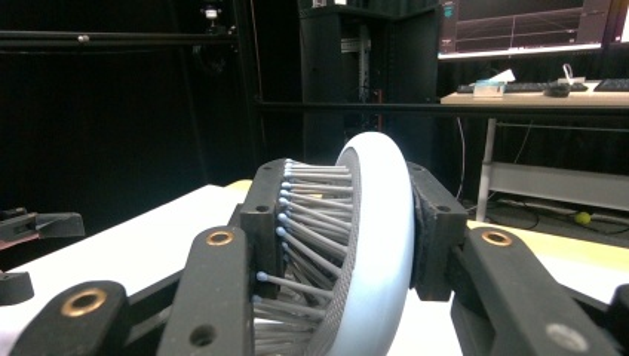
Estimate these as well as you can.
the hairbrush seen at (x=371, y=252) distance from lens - 0.07 m
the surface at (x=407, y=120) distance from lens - 1.82 m
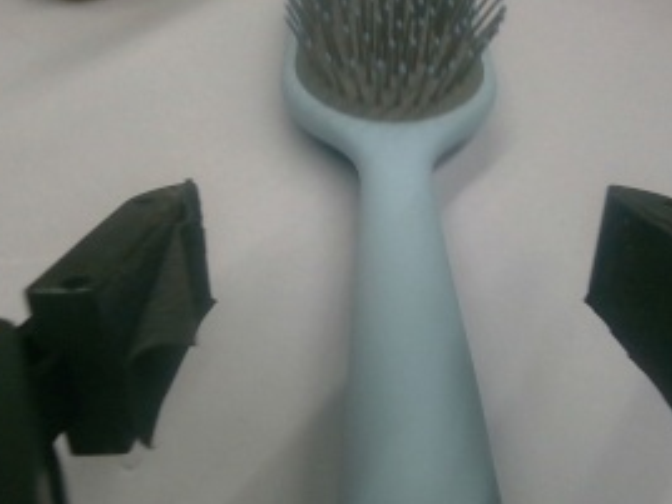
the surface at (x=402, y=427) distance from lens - 0.13 m
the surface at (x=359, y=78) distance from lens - 0.23 m
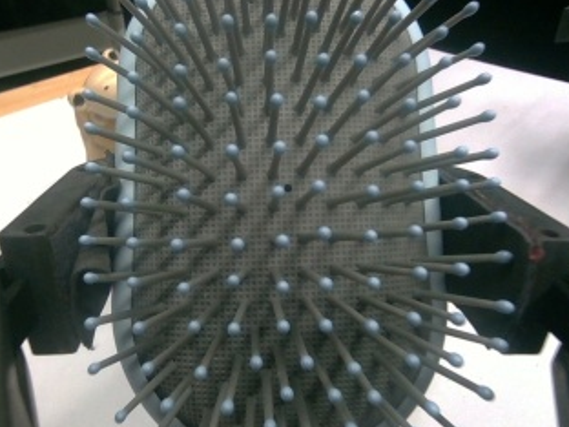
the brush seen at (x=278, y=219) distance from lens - 0.09 m
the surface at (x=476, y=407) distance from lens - 0.23 m
